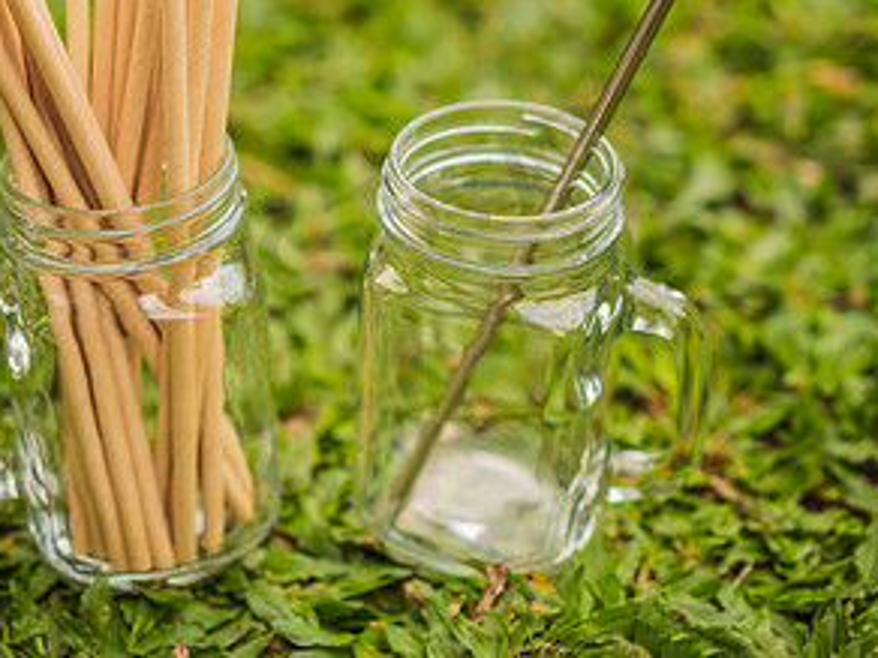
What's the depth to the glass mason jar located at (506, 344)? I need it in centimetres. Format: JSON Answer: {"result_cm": 58.7}
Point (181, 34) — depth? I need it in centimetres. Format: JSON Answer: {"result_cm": 48.1}
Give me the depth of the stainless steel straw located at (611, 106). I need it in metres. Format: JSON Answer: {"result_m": 0.515}
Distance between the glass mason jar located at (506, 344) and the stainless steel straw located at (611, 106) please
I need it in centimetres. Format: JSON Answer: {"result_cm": 10.3}
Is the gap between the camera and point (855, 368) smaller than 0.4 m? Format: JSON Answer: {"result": false}
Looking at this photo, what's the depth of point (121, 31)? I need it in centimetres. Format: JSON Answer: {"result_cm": 50.0}
